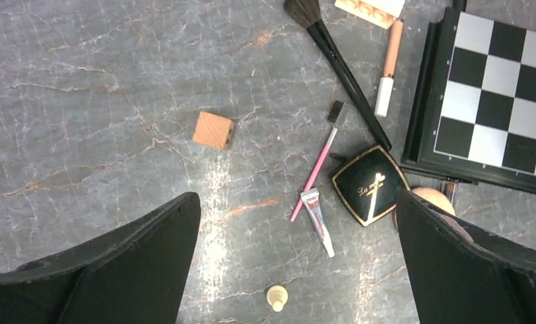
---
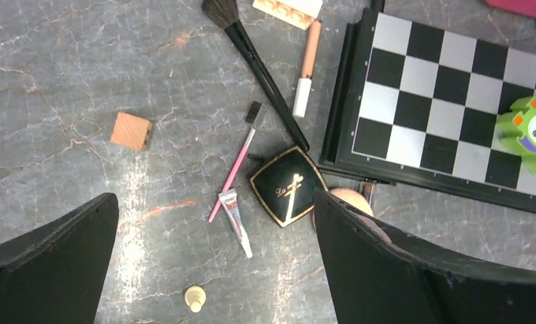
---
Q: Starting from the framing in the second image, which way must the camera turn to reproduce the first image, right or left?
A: left
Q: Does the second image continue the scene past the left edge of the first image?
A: no
